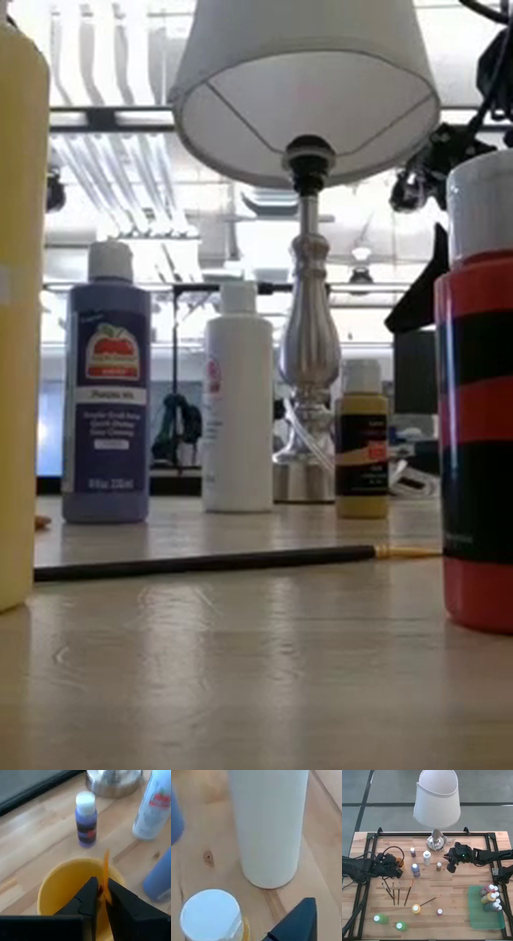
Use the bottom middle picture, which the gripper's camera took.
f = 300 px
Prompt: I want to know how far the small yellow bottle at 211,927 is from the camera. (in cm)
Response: I'd say 13.6cm.

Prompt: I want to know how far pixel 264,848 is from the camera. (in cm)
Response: I'd say 21.4cm.

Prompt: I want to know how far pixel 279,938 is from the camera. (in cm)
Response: I'd say 7.3cm.

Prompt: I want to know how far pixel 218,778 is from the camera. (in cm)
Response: I'd say 34.6cm.

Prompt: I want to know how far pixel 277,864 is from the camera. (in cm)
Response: I'd say 23.1cm.

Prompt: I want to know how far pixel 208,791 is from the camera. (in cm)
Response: I'd say 33.3cm.

